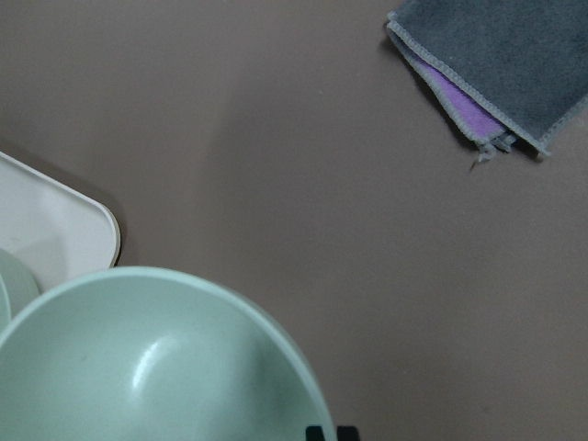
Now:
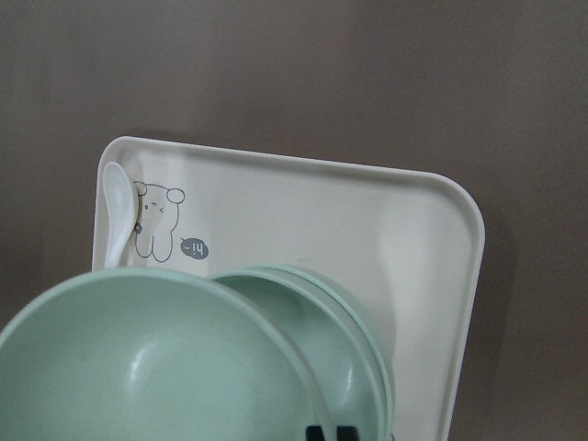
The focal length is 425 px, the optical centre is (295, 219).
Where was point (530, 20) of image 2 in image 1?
[179, 126]
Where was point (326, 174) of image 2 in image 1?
[47, 181]
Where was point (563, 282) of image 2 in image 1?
hidden
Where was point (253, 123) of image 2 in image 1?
[11, 128]
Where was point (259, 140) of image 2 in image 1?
[12, 142]
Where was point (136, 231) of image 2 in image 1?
out of view
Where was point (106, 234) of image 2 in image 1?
out of view
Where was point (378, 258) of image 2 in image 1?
[62, 250]
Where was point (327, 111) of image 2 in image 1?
[59, 138]
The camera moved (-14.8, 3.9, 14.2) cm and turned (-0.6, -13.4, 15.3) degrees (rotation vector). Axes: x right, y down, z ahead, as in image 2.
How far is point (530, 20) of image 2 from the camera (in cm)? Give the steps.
Match in image 1: (179, 126)
Lens distortion: small
Without the rotation = (179, 126) rotated by (0.6, 13.4, -15.3) degrees = (260, 145)
Disparity in x = 260 - 530 = -270 px
Pixels from centre = 260 - 295 = -35 px
Depth = (focal length * move right - pixels from centre * move ahead) / disparity = (425 * (-14.8) - (-35) * 14.2) / (-270) = (-6290 - (-497)) / (-270) = -5793 / (-270) = 21.5 cm
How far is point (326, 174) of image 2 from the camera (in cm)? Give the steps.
Match in image 1: (47, 181)
Lens distortion: small
Without the rotation = (47, 181) rotated by (0.6, 13.4, -15.3) degrees = (164, 228)
Disparity in x = 164 - 326 = -162 px
Pixels from centre = 164 - 295 = -131 px
Depth = (focal length * move right - pixels from centre * move ahead) / disparity = (425 * (-14.8) - (-131) * 14.2) / (-162) = (-6290 - (-1860.2)) / (-162) = -4429.8 / (-162) = 27.3 cm
